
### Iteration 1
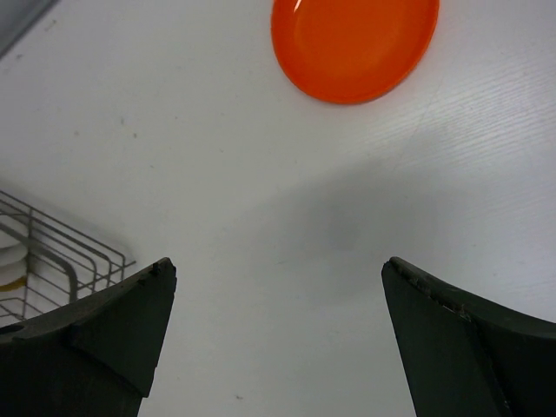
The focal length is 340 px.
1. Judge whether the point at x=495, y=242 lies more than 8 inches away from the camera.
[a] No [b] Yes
[b] Yes
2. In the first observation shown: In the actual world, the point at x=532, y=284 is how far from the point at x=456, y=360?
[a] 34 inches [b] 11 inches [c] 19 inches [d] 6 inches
[b] 11 inches

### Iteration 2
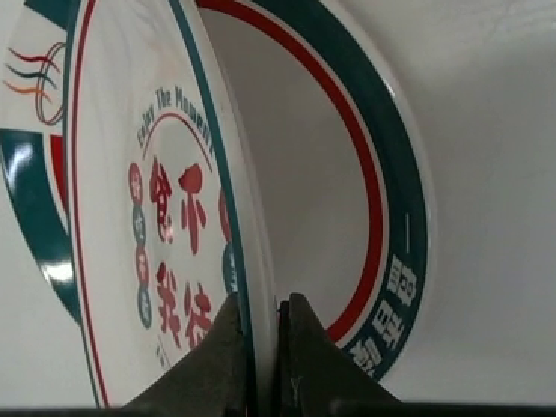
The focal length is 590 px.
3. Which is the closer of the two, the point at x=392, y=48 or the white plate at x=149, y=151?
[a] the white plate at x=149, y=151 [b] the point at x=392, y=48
[b] the point at x=392, y=48

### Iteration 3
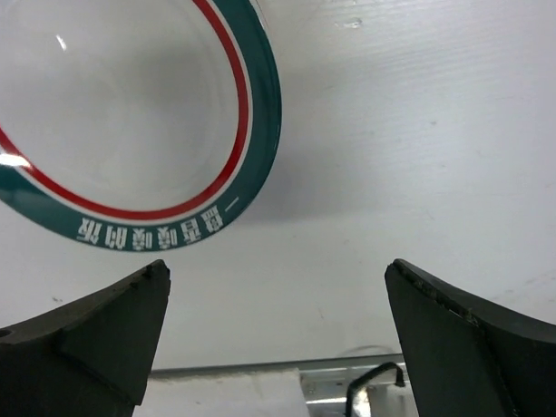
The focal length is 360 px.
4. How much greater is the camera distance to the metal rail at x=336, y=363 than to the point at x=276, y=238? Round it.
3 inches
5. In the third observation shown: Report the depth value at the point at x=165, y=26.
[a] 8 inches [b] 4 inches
[a] 8 inches
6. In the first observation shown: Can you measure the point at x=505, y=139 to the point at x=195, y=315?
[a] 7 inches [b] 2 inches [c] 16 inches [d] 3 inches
[c] 16 inches
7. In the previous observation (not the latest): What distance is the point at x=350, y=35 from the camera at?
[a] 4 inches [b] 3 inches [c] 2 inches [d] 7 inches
[d] 7 inches
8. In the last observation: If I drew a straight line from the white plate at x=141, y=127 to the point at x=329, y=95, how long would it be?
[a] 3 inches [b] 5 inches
[b] 5 inches
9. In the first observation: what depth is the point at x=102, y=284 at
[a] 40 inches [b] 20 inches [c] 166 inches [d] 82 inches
[b] 20 inches
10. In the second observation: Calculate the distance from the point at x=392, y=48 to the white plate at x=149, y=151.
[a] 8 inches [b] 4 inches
[b] 4 inches
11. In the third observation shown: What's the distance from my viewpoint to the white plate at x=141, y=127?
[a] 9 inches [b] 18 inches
[a] 9 inches
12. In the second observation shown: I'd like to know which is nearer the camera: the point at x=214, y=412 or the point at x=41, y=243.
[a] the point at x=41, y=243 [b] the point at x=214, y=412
[b] the point at x=214, y=412
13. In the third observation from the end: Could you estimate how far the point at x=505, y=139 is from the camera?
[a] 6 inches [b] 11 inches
[b] 11 inches
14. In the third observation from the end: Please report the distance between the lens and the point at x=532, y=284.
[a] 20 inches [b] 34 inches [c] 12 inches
[c] 12 inches
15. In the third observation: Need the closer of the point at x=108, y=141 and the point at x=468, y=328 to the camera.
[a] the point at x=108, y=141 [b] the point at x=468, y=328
[b] the point at x=468, y=328
